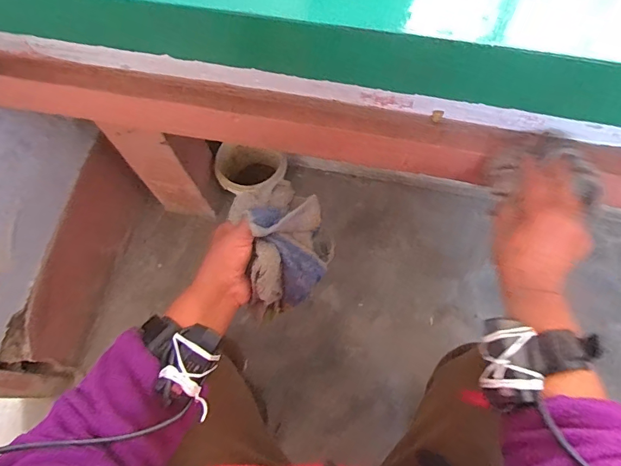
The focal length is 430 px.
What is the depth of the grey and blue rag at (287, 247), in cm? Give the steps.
Endpoints: (268, 185), (298, 304)
Real size ~ 14.4 cm
Size in the image = sqrt((298 - 268)**2 + (304 - 185)**2) = 123 px
Depth = focal length * real size / size in the image = 430 * 14.4 / 123 = 50.3 cm
